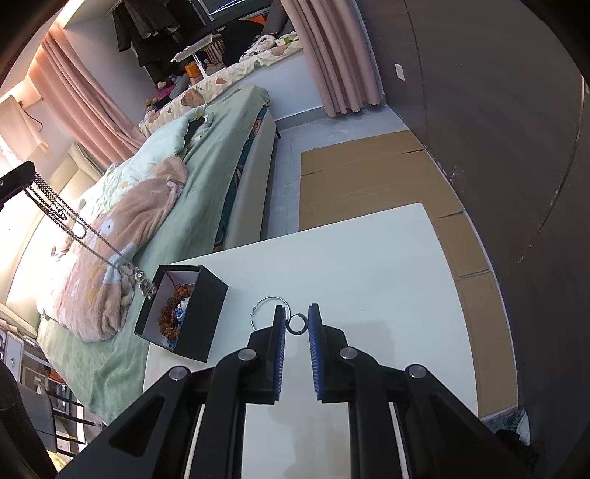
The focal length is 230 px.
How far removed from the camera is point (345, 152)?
1.145 metres

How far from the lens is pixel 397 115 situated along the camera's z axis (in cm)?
119.6

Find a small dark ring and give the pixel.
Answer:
[297,324]

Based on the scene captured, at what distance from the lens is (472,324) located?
49.0cm

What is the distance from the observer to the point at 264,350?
0.273ft

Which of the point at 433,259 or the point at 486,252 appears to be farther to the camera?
the point at 486,252

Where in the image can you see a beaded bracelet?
(173, 309)

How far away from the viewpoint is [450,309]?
18.5 centimetres

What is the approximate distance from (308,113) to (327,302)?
1.642 m

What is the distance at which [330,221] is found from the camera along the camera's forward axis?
912 millimetres

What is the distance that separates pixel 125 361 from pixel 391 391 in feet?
1.533

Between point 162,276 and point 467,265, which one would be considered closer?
point 162,276

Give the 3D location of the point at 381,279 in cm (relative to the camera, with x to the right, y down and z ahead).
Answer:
(9.5, 3.0, 23.7)

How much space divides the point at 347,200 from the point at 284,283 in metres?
0.749

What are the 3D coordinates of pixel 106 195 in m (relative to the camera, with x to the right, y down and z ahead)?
(-1.035, -0.314, 0.895)

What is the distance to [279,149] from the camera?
4.691ft

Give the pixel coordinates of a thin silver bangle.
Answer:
(267, 309)

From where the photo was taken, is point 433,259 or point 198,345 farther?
point 198,345

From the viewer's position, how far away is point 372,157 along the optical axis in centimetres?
104.1

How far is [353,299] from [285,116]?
167.6cm

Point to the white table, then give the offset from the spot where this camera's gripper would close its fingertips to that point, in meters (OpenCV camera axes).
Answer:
(368, 265), offset (0.084, -0.021, 0.123)
